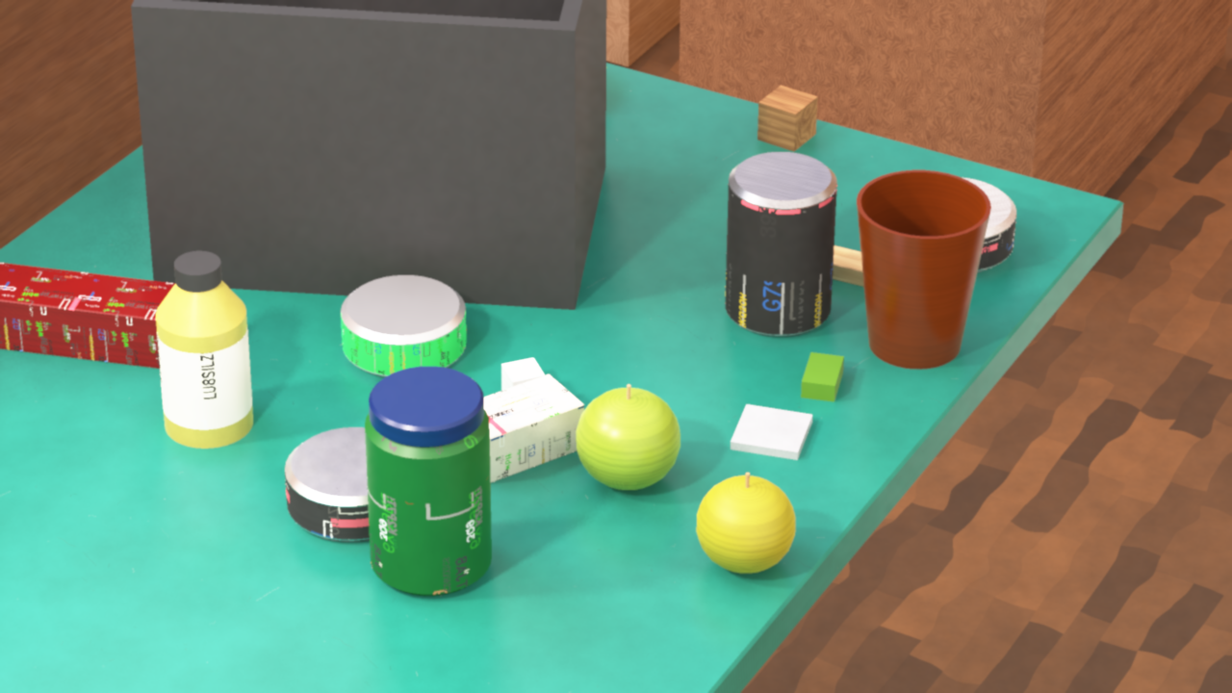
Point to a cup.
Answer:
(919, 263)

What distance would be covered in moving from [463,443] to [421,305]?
286mm

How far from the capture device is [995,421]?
12.543ft

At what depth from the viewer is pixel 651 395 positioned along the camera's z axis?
215.8 centimetres

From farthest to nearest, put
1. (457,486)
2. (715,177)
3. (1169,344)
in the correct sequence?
(1169,344), (715,177), (457,486)

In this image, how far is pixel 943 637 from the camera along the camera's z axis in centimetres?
349.0

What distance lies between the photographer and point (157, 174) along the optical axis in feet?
7.63

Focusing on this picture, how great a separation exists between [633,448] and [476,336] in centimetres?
23.0

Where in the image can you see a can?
[780, 243]

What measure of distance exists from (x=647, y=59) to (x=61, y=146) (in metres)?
1.86

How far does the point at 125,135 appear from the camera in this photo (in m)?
2.84

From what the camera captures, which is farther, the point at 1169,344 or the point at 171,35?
the point at 1169,344

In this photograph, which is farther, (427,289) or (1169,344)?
(1169,344)

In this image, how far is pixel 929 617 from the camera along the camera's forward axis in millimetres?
3518

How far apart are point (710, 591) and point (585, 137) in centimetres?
40.8

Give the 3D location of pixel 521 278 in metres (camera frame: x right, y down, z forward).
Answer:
(-0.066, -0.047, 2.341)

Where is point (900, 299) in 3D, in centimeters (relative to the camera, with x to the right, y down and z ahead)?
(19.1, -3.1, 225.5)

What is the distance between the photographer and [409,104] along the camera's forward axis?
2274mm

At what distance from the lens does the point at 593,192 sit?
7.976 feet
